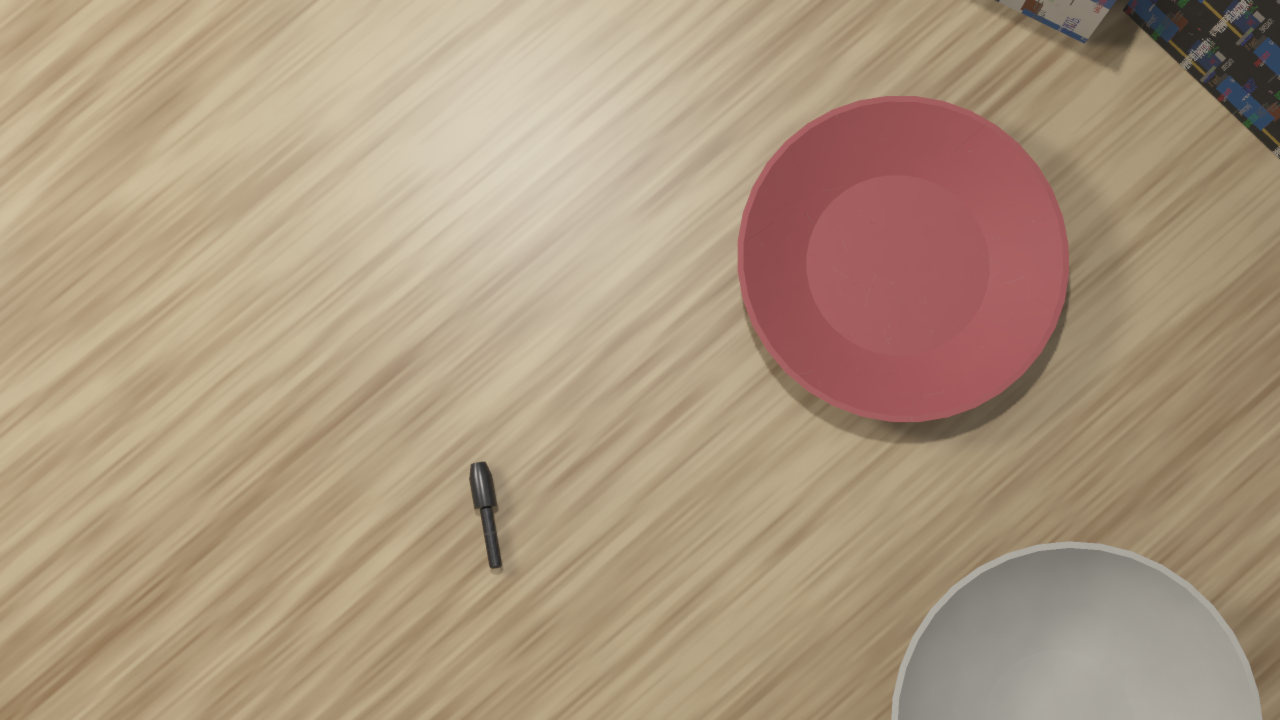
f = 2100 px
(1) What's the range from the camera to the plug at x=485, y=506? I need it in centimetres.
Solution: 101.7cm.
(2) Has the point at x=197, y=472 got more than 61cm of space between it and the camera?
Solution: Yes.
(3) Depth of the plate at x=903, y=258 from the viewer? I need it in centimetres.
Solution: 104.0cm.
(4) How far do you reckon the plug at x=485, y=506 is from the plate at x=903, y=258? I need it in centimetres.
Solution: 23.9cm.
(5) camera to the point at x=881, y=355 distance pls
I need it in centimetres.
Solution: 103.3cm.
(6) What's the spatial distance between the point at x=903, y=252 and the point at x=335, y=673? I need it in centimetres.
Solution: 34.5cm.
(7) Find the real distance, not the image one, between the point at x=881, y=355 and the point at x=405, y=41. I need it in centimetres.
Solution: 28.6cm.
(8) The point at x=405, y=41 — depth? I need it in centimetres.
Solution: 105.9cm.
